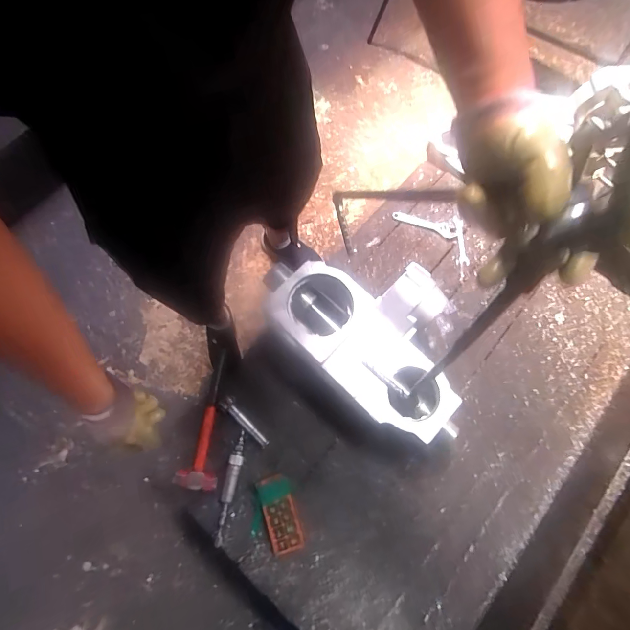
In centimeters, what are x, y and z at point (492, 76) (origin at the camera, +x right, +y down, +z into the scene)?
(14.5, -19.7, 30.6)

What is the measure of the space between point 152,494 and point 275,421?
0.534 m

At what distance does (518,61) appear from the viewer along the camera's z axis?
30.0cm

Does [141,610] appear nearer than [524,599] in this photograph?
No

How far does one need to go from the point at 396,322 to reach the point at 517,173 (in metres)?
0.605

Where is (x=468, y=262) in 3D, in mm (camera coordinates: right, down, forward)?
(434, -151, 1082)

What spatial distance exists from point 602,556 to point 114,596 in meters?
1.196

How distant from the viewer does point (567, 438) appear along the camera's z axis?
970 mm

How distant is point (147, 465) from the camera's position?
118.2cm

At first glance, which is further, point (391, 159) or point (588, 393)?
point (391, 159)

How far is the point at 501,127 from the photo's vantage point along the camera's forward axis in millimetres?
297

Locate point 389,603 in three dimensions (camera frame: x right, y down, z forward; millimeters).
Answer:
(160, 624, 854)

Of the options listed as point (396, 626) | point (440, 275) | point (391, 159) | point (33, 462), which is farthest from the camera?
point (391, 159)

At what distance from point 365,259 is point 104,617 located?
121.6 cm

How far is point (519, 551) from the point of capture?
0.898 m

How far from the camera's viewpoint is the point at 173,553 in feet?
3.653

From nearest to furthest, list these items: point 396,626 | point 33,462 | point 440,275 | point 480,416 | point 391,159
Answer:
point 396,626 < point 480,416 < point 440,275 < point 33,462 < point 391,159

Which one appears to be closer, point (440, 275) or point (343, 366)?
point (343, 366)

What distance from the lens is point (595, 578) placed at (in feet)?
2.388

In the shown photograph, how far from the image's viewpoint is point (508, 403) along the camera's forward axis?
0.993 m

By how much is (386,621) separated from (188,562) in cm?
59.3

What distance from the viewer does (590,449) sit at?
0.948 meters

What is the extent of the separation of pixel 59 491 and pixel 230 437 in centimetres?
65.4
